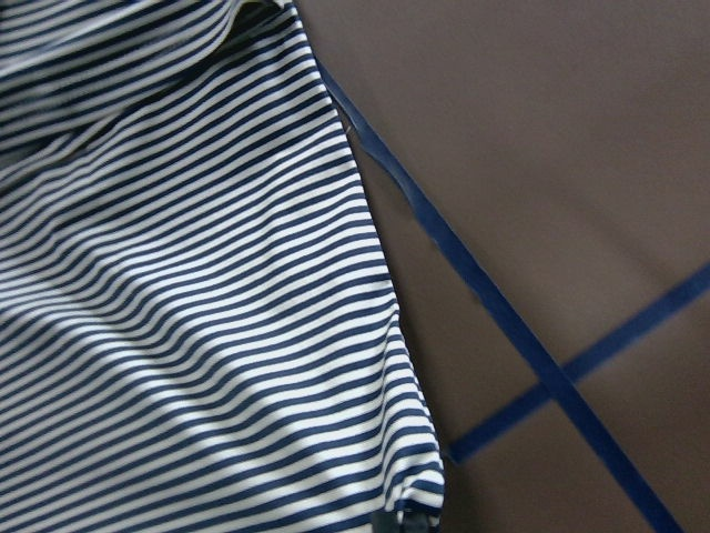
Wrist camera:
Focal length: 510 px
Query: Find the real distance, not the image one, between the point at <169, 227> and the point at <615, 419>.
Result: Approx. 229 mm.
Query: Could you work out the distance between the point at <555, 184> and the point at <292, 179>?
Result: Approx. 122 mm.
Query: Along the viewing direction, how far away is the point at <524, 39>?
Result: Approx. 233 mm.
